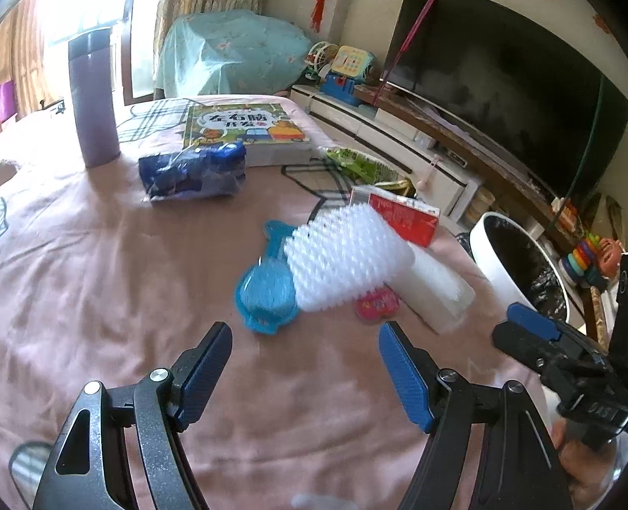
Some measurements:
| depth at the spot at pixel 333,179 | 11.9 inches |
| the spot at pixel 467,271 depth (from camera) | 9.4 inches |
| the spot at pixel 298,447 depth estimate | 4.6 inches |
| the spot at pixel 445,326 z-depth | 7.0 inches |
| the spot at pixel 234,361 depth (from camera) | 5.7 inches |
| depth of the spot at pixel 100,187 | 8.3 inches |
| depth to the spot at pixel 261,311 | 6.2 inches |
